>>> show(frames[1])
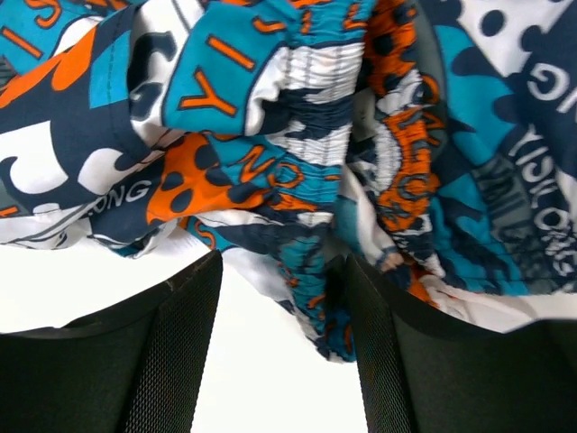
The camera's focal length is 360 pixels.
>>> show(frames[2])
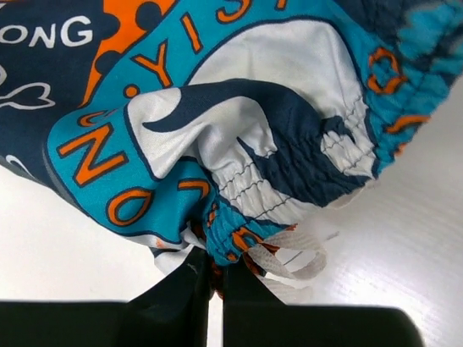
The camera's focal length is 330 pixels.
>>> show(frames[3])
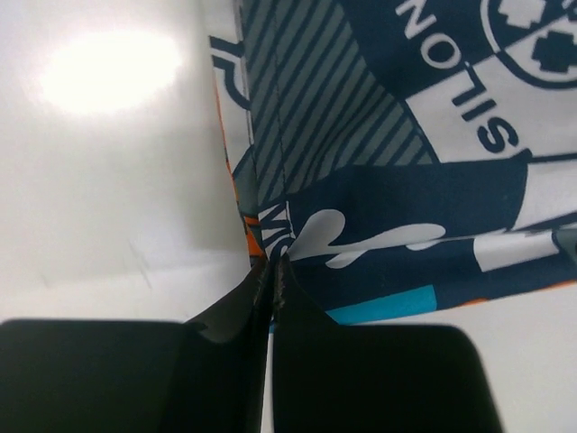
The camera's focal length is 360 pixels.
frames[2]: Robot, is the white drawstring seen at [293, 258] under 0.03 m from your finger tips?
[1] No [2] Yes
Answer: 1
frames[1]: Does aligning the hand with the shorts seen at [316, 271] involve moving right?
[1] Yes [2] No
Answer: 1
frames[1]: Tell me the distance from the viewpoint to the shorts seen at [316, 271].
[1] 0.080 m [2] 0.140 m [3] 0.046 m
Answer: 2
